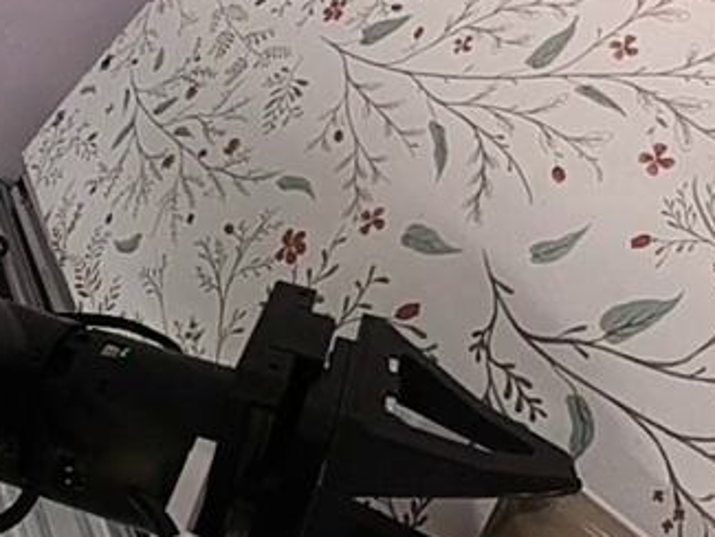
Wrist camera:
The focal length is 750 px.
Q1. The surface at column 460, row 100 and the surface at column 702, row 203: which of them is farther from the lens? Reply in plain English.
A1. Of the surface at column 460, row 100 and the surface at column 702, row 203, the one sitting further away is the surface at column 460, row 100.

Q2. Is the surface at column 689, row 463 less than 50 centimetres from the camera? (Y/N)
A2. Y

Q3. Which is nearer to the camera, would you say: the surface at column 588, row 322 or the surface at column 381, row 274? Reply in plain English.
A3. Of the surface at column 381, row 274 and the surface at column 588, row 322, the one nearer the lens is the surface at column 588, row 322.

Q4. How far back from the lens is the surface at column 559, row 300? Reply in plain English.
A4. The distance between the camera and the surface at column 559, row 300 comes out to 27.6 centimetres.

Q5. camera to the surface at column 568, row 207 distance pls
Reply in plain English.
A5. From the lens, the surface at column 568, row 207 is about 29.2 centimetres away.

